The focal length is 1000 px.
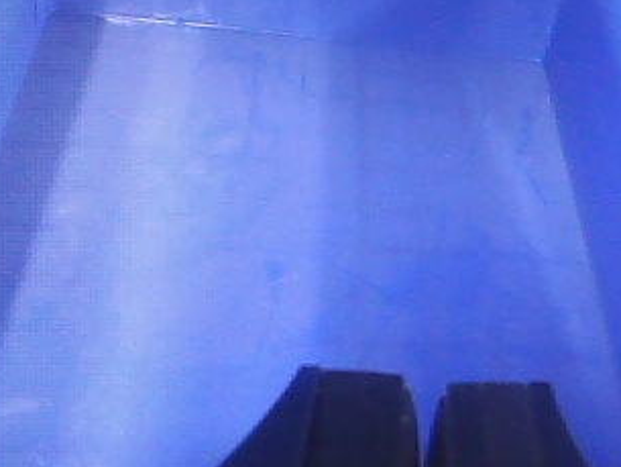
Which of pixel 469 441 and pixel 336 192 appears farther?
pixel 336 192

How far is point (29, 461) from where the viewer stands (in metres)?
0.412

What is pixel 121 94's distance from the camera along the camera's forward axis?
583 mm

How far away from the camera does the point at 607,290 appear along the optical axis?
48.9 centimetres

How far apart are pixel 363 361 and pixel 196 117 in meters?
0.192

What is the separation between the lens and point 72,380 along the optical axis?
1.451 feet

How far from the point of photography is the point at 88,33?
2.031 ft

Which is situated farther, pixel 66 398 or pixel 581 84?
pixel 581 84

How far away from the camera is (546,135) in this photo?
0.593 m

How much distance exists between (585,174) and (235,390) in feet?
0.755

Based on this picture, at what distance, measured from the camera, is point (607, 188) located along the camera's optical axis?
1.655 ft

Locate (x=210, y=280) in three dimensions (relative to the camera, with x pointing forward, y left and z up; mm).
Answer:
(489, 47, -22)

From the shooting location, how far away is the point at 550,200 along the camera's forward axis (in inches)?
21.73

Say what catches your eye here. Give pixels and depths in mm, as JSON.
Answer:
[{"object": "empty blue bin", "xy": [387, 196], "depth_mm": 543}]

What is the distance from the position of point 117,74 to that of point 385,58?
164 millimetres

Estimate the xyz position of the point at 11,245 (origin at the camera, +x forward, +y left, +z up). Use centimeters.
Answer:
(49.4, 14.1, -0.5)

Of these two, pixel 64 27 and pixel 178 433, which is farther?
pixel 64 27

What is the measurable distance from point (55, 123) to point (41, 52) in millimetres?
64
